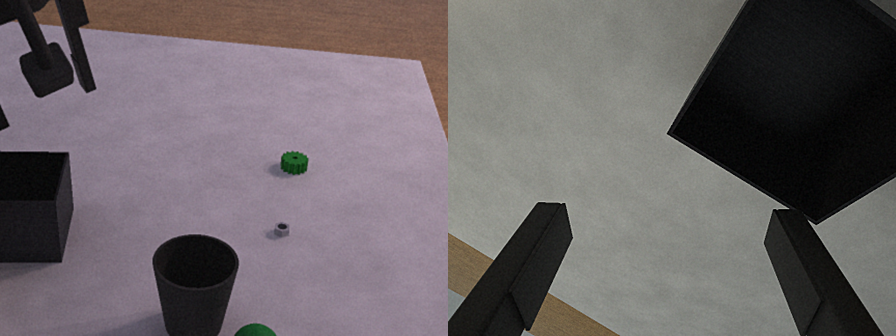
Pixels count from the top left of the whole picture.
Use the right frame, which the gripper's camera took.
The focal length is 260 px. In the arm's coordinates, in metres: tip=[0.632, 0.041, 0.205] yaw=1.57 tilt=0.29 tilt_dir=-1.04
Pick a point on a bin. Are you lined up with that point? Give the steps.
Bin: pixel (800, 103)
Spot straight below the gripper: (713, 101)
Gap right in the picture ≈ 0.064 m
Gap up in the picture ≈ 0.009 m
Picture right, in the arm's axes = (cos(yaw), sin(yaw)) = (cos(1.57), sin(1.57)) = (0.001, 1.000)
Picture up, in the arm's axes = (-sin(yaw), cos(yaw)) = (-1.000, 0.001)
Move = gap right × picture right + gap up × picture up = 0.064 × (0.001, 1.000) + 0.009 × (-1.000, 0.001) = (-0.009, 0.064) m
Goal = tip + move = (0.632, 0.041) + (-0.009, 0.064) = (0.623, 0.105) m
Length of the move = √((-0.009)² + 0.064²) = 0.065 m
Lined up (within 0.02 m)? 0.065 ≥ 0.02, so no
